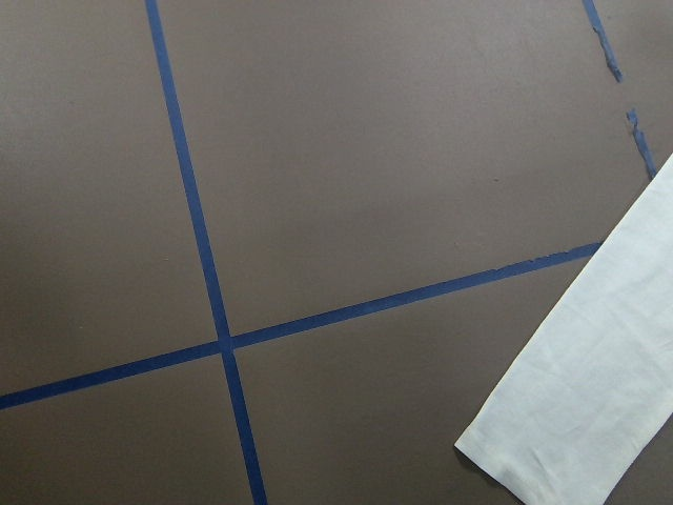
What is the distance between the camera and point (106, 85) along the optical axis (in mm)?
418

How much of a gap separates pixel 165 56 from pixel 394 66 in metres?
0.202

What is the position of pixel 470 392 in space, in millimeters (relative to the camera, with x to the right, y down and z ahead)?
(108, 111, 396)

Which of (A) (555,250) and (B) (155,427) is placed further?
(A) (555,250)

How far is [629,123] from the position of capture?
44.8cm

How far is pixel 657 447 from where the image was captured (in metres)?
0.399

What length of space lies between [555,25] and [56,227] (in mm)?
479

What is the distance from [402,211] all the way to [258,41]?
0.199m

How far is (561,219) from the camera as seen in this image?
42.7cm

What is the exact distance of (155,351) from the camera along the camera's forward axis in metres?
0.384

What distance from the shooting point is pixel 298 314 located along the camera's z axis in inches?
15.64

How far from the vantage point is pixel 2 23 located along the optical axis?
0.421m

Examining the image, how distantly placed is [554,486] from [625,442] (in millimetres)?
70

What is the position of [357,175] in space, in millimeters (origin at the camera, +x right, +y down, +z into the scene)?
(17, -69, 421)

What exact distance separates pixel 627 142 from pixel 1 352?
0.557m

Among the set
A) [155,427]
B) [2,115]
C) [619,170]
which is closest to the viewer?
[155,427]

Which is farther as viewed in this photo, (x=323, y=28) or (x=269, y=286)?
(x=323, y=28)

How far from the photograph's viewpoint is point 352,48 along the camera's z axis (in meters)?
0.441

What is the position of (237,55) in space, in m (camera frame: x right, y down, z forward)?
(-0.088, -0.177, 0.432)

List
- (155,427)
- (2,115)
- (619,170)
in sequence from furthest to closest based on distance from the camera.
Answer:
1. (619,170)
2. (2,115)
3. (155,427)

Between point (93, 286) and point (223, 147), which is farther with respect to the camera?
point (223, 147)

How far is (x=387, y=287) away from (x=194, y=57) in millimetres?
262

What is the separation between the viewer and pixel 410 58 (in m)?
0.444
